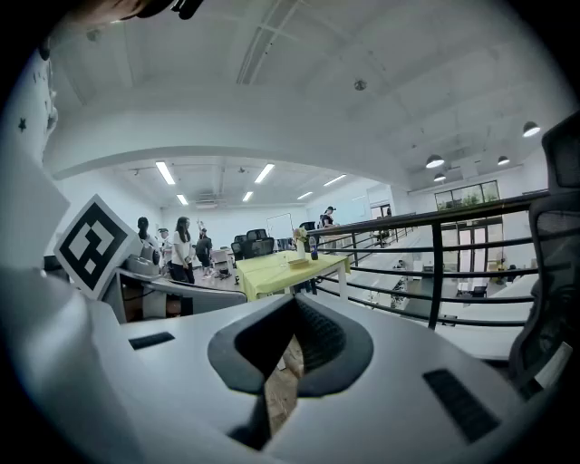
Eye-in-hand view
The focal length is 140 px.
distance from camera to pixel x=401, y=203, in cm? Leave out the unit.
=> 443.6
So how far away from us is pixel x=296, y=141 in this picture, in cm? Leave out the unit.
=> 190.8
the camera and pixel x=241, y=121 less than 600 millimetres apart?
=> Nope.
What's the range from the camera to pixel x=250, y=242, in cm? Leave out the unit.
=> 189.1
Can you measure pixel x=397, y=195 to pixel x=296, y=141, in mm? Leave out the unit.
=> 4585
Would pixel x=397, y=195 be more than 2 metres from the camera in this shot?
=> Yep.
